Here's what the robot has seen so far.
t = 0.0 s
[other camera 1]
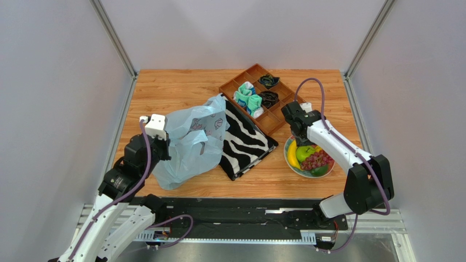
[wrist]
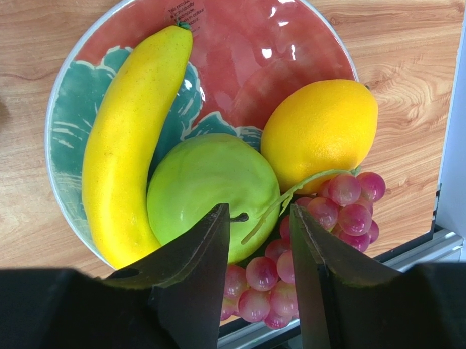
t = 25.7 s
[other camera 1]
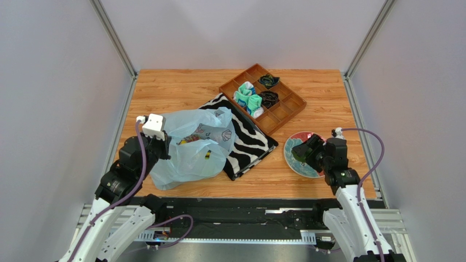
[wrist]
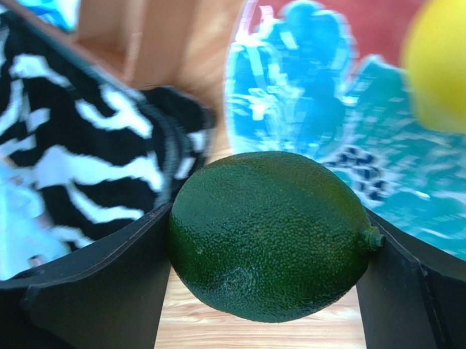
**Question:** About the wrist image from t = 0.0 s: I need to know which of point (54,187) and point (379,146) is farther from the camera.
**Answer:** point (379,146)

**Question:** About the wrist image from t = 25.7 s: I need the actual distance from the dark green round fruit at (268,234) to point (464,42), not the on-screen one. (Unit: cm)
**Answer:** 9.4

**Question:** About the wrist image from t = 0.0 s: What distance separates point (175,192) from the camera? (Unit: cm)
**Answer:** 17.1

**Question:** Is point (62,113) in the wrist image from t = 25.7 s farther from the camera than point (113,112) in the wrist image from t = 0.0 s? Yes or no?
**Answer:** yes

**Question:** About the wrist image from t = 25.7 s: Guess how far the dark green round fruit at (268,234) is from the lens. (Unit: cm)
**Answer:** 9.7

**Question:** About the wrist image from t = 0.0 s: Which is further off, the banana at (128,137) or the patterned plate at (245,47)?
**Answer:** patterned plate

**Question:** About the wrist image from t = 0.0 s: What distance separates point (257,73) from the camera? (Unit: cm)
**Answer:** 22.2

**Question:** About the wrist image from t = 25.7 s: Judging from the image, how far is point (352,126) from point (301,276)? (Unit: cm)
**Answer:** 12.5

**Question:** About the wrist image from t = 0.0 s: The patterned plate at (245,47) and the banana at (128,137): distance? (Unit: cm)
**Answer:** 9.9

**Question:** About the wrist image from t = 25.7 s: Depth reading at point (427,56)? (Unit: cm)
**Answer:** 11.8

